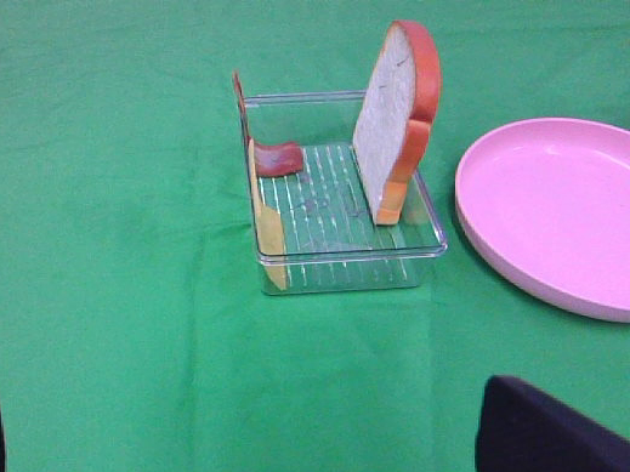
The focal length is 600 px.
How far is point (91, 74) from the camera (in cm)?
63.3
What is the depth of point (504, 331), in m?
0.426
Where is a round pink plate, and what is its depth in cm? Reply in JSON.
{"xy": [541, 185], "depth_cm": 51.4}
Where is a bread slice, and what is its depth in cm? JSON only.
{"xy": [393, 124], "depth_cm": 44.3}
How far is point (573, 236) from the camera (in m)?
0.474
